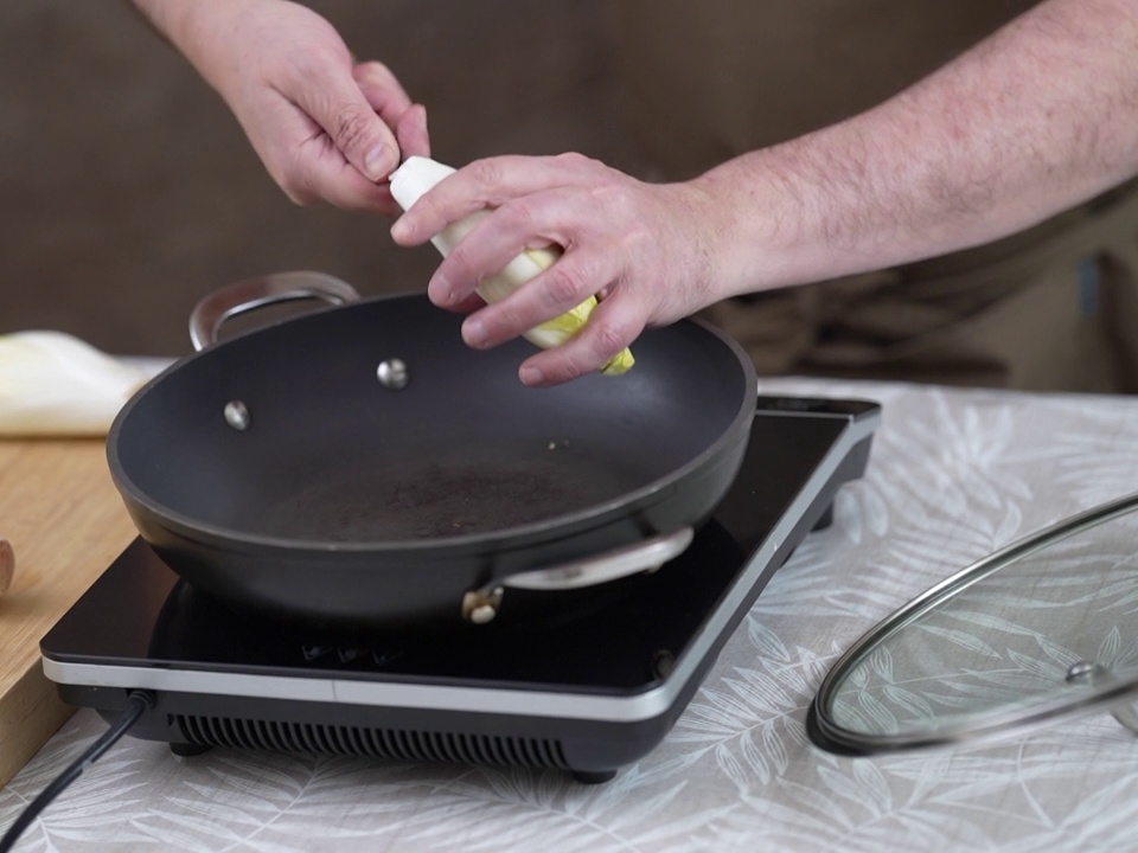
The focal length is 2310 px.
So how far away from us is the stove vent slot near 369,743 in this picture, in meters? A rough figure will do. 1.00 m.
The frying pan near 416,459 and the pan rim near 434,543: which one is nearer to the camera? The pan rim.
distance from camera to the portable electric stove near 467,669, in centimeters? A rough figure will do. 98 cm.
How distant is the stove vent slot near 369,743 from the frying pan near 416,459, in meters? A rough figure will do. 0.21 m.
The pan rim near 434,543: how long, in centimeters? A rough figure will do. 26 cm.
